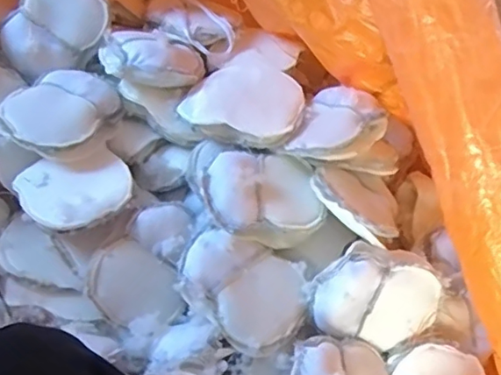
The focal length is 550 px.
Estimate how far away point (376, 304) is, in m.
0.734
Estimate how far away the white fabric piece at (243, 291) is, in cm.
73.7
